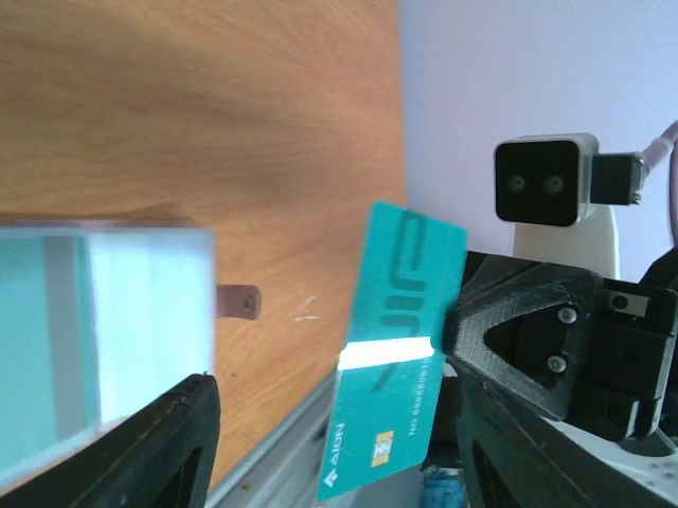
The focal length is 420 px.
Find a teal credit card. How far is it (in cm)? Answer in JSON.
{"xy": [392, 360], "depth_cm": 12.8}
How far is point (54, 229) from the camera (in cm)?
16.8
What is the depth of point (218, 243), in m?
0.274
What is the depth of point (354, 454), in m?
0.122
